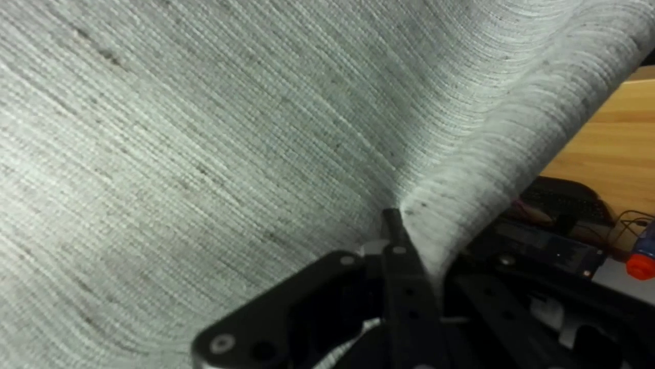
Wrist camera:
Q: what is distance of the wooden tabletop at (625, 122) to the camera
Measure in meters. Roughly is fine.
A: 1.02 m
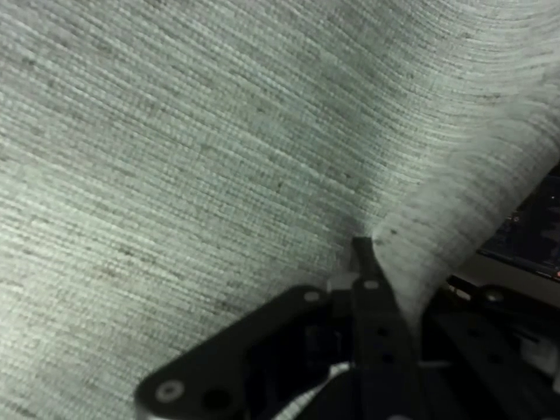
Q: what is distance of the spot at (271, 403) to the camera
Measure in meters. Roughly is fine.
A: 0.11 m
